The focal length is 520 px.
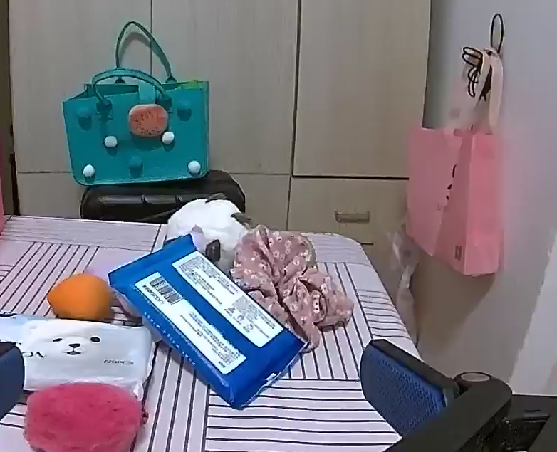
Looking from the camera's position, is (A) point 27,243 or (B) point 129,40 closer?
(A) point 27,243

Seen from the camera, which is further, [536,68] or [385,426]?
[536,68]

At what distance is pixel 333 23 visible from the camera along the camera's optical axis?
1242 millimetres

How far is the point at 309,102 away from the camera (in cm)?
130.5

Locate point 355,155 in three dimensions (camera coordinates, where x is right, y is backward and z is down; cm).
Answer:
(20.5, -137.6, -18.3)

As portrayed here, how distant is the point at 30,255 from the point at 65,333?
7.44 inches

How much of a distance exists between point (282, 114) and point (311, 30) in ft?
0.734

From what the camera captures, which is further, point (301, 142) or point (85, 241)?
point (301, 142)

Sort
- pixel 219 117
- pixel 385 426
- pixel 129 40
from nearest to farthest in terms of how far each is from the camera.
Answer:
1. pixel 385 426
2. pixel 129 40
3. pixel 219 117

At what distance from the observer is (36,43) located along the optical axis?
3.692 ft

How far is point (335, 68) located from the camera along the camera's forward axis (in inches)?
50.59

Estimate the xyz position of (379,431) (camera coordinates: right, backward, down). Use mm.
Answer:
(67, -313, 128)

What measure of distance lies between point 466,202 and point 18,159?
3.437 ft

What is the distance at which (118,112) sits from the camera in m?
1.051

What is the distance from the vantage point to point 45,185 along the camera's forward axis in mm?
1252

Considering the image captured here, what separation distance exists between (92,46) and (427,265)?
0.984 m

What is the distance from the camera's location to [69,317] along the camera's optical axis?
0.375m

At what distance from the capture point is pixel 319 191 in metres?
1.396

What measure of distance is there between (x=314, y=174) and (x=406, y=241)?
298mm

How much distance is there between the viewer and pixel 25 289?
424mm

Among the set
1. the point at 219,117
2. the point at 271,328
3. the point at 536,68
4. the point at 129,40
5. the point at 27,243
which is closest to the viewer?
the point at 271,328

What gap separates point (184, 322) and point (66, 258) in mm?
207

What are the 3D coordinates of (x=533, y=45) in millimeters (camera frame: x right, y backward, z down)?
(473, -843, -318)
